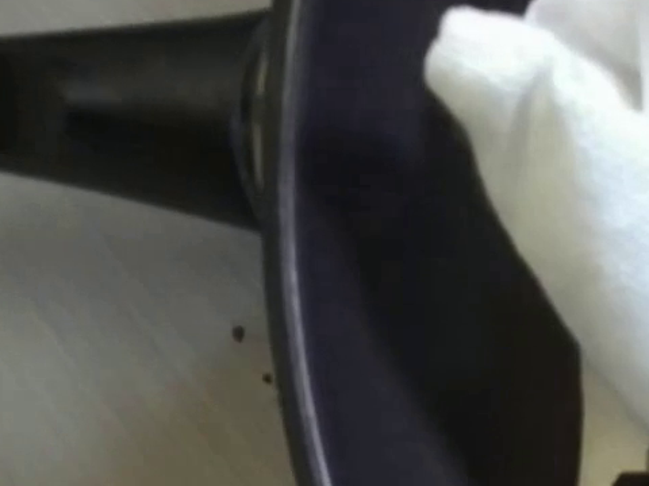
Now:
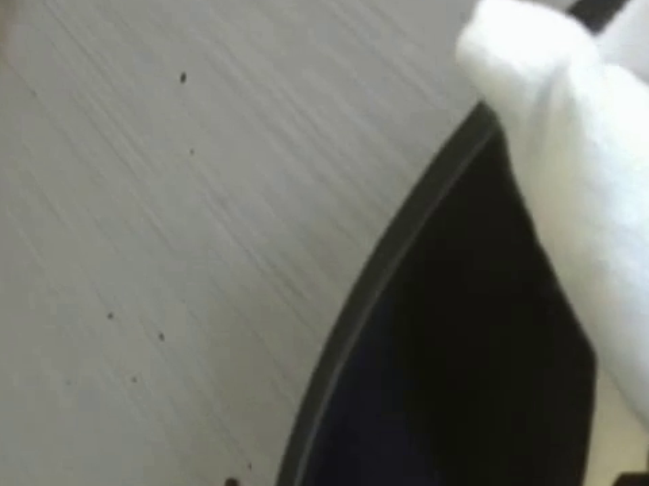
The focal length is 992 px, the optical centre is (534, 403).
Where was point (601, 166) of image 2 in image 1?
moved
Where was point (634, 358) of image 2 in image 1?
moved
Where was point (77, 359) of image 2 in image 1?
[11, 5]
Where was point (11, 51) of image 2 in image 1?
out of view
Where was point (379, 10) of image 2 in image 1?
out of view
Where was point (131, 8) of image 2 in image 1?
out of view
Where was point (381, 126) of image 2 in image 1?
out of view
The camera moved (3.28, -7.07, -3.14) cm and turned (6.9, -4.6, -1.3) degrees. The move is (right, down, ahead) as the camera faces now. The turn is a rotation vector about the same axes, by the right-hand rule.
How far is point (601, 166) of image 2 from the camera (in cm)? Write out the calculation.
Match in image 1: it moved, so can't triangulate
Depth ≈ 14.2 cm
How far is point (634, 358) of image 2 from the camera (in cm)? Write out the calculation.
Match in image 1: it moved, so can't triangulate
Depth ≈ 14.5 cm
